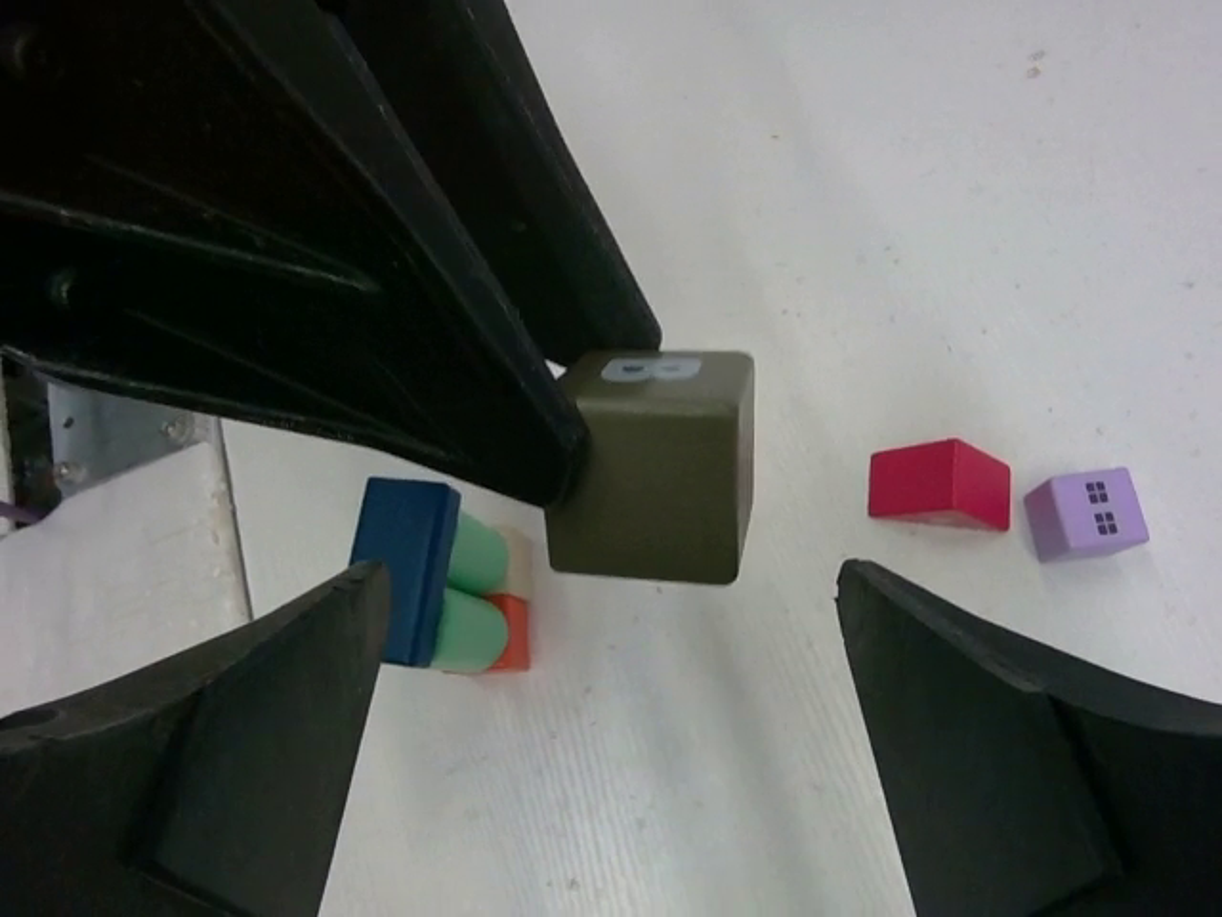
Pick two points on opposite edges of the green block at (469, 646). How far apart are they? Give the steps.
Real size ≈ 2.7 cm
Endpoints: (465, 672), (479, 599)
Size in the image = √((479 − 465)² + (672 − 599)²) = 74 px
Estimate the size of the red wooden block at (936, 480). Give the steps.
Real size ≈ 5.6 cm
Endpoints: (869, 474), (1008, 488)
Size in the image = √((1008 − 869)² + (488 − 474)²) = 140 px
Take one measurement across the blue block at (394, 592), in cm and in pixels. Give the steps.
Real size ≈ 5.6 cm
Endpoints: (383, 658), (413, 483)
Size in the image = √((413 − 383)² + (658 − 483)²) = 178 px
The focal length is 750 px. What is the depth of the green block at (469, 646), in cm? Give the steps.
Distance from the camera = focal length × real size / size in the image = 750 × 2.7 / 74 = 27.4 cm
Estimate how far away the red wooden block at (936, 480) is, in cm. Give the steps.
Distance from the camera = focal length × real size / size in the image = 750 × 5.6 / 140 = 30.0 cm
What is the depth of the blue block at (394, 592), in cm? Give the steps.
Distance from the camera = focal length × real size / size in the image = 750 × 5.6 / 178 = 23.6 cm
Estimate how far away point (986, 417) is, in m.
0.328
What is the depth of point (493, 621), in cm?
28.7
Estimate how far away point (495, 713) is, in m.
0.321
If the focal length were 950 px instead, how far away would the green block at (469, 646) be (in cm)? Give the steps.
Distance from the camera = focal length × real size / size in the image = 950 × 2.7 / 74 = 34.7 cm
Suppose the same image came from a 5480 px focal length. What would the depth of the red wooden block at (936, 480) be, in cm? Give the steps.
Distance from the camera = focal length × real size / size in the image = 5480 × 5.6 / 140 = 219.2 cm
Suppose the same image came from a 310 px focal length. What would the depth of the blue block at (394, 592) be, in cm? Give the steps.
Distance from the camera = focal length × real size / size in the image = 310 × 5.6 / 178 = 9.8 cm
